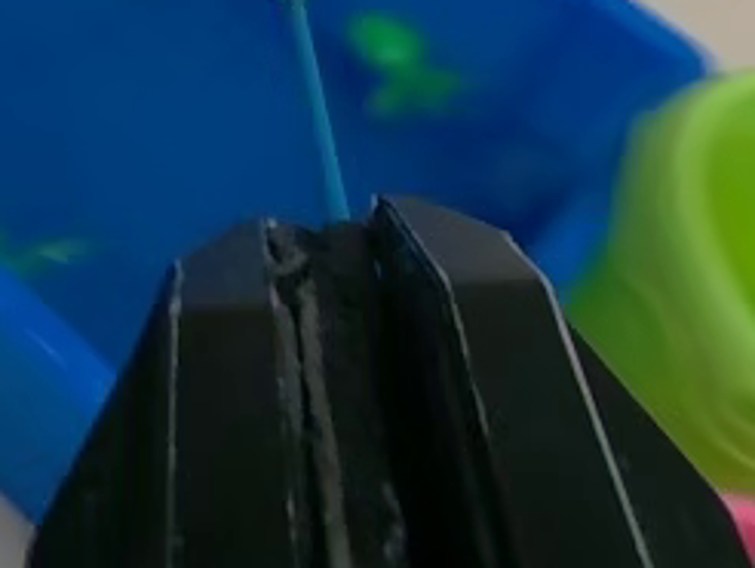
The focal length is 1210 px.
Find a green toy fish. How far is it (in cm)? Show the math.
Position in the image: (391, 47)
Edge pixels: (392, 18), (420, 112)
Size in pixels = √((420 - 392)² + (112 - 18)²) = 98 px
Physical size ≈ 3.1 cm
Distance from the camera = focal length · physical size / size in pixels = 1210 · 3.1 / 98 = 38.3 cm
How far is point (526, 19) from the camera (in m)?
0.353
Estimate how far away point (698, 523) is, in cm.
6.2
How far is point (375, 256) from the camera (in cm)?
8.4
